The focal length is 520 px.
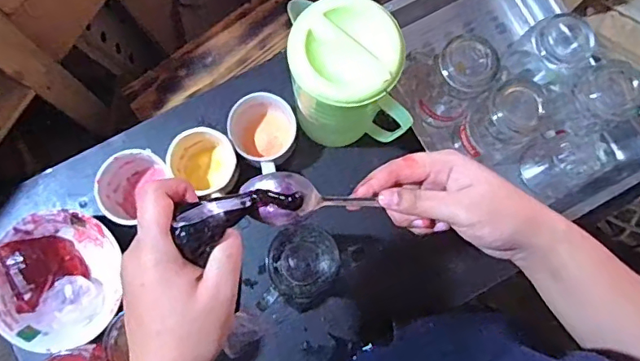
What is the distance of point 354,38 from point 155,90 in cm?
41.1

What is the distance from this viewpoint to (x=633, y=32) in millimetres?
740

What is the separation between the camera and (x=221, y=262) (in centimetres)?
31.8

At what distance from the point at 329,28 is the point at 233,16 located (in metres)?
0.393

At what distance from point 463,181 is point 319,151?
0.324 metres

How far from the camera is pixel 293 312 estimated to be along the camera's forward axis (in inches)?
24.71

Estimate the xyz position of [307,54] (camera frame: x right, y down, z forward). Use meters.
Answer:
(-0.012, -0.117, 0.480)

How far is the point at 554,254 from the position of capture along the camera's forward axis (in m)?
0.356

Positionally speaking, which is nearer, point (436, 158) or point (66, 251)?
point (436, 158)

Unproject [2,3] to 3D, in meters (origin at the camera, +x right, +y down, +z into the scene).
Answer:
(-0.366, -0.203, 0.590)

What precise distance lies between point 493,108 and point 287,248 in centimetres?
28.9

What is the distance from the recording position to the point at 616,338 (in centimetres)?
36.5

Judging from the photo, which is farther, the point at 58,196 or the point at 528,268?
the point at 58,196

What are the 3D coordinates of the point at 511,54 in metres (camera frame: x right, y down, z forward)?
(0.249, -0.164, 0.670)

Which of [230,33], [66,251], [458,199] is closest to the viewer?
[458,199]

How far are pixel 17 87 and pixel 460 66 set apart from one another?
58.4cm

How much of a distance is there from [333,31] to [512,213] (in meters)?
0.243

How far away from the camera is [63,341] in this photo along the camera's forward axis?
22.61 inches

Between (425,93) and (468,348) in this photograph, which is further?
(425,93)

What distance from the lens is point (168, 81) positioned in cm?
79.0

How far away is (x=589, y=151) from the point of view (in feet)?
1.927

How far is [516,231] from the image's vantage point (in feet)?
1.146

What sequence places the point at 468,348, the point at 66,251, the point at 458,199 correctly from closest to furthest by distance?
1. the point at 458,199
2. the point at 468,348
3. the point at 66,251
